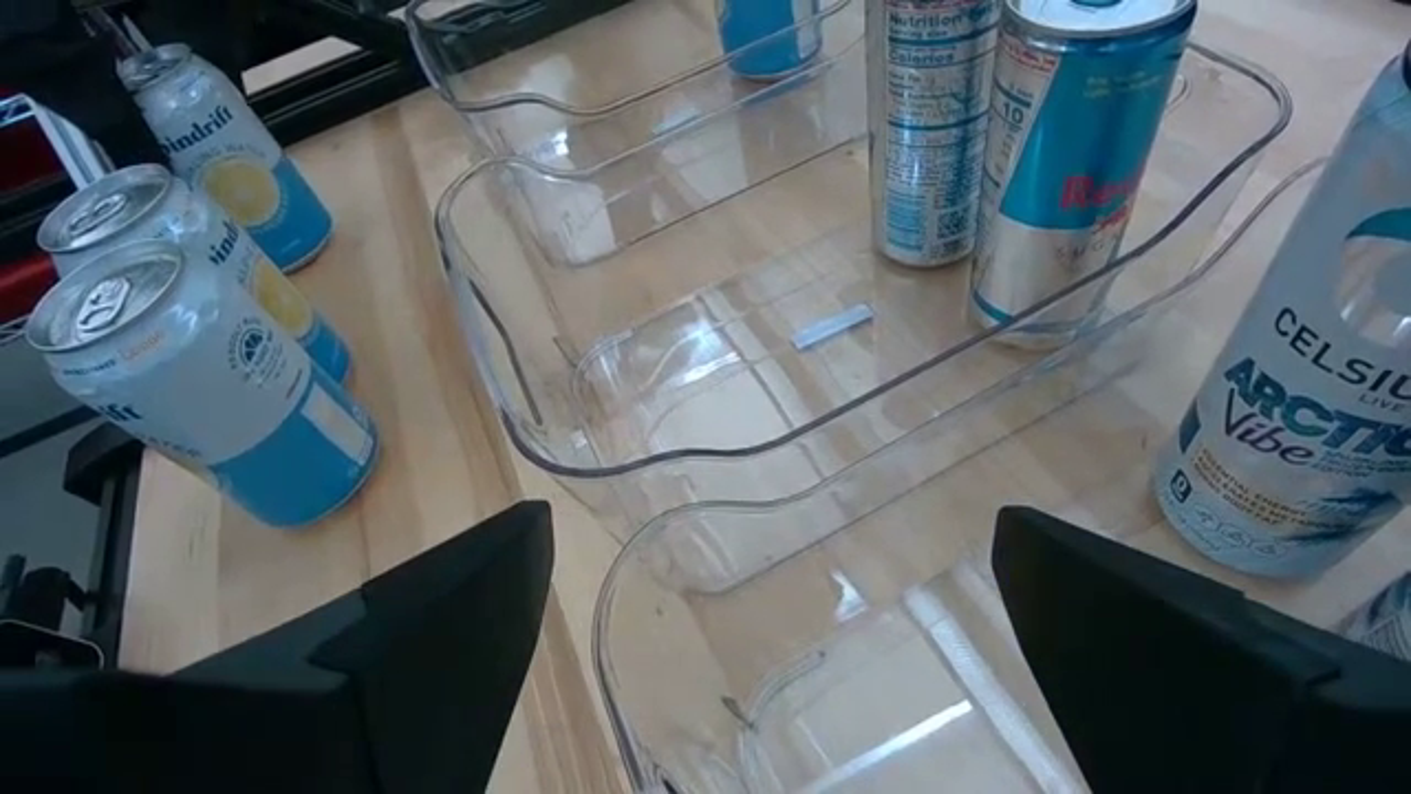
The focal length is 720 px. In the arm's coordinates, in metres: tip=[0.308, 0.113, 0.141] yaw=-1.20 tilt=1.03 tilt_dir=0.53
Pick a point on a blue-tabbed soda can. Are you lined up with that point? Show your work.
Blue-tabbed soda can: at (223, 151)
Spot straight below the gripper: (869, 734)
Error right in the picture ~ -0.291 m
Error up in the picture ~ 0.280 m
Picture right, in the arm's axes = (cos(yaw), sin(yaw)) = (cos(-1.20), sin(-1.20)) = (0.362, -0.932)
Picture up, in the arm's axes = (-sin(yaw), cos(yaw)) = (0.932, 0.362)
Move = error right * picture right + error up * picture up = -0.291 * (0.362, -0.932) + 0.280 * (0.932, 0.362) = (0.156, 0.373) m
Goal = tip + move = (0.308, 0.113) + (0.156, 0.373) = (0.464, 0.486) m
Length of the move = sqrt(0.156**2 + 0.373**2) = 0.404 m
Lined up (within 0.02 m)? 0.404 >= 0.02, so no
